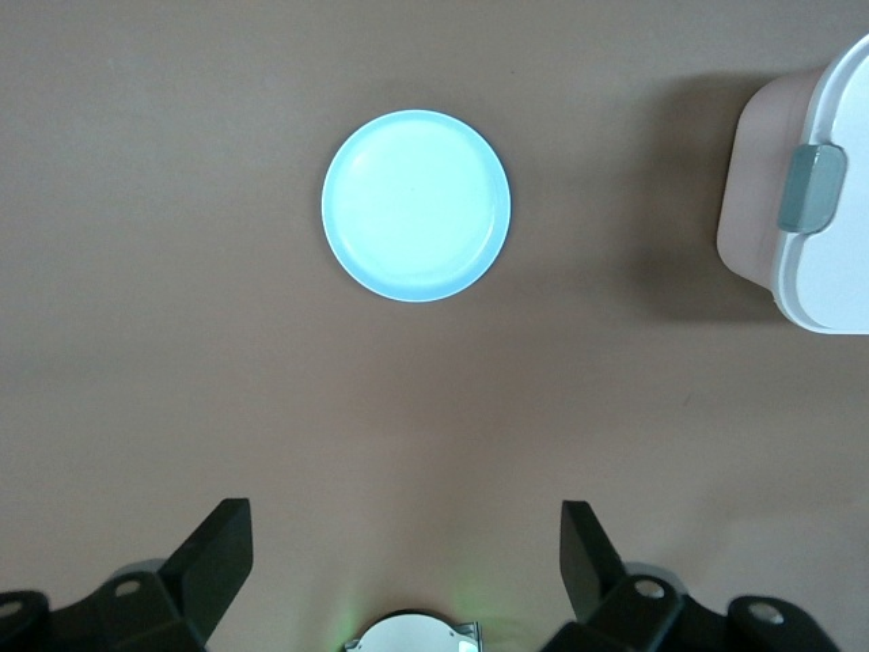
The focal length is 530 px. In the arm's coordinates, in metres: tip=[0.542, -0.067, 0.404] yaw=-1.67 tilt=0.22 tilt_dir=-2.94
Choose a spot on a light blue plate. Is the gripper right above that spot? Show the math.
Light blue plate: pixel (414, 189)
Where the gripper would land: (401, 278)
Gap right in the image ≈ 0.016 m
Gap up in the image ≈ 0.089 m
Image right, in the arm's axes = (cos(yaw), sin(yaw)) = (cos(-1.67), sin(-1.67)) = (-0.099, -0.995)
Image up, in the arm's axes = (-sin(yaw), cos(yaw)) = (0.995, -0.099)
Move = gap right × image right + gap up × image up = 0.016 × (-0.099, -0.995) + 0.089 × (0.995, -0.099) = (0.087, -0.025) m
Goal = tip + move = (0.542, -0.067) + (0.087, -0.025) = (0.629, -0.092) m
Length of the move = √(0.087² + (-0.025)²) = 0.091 m
Lined up (within 0.02 m)? 0.091 ≥ 0.02, so no
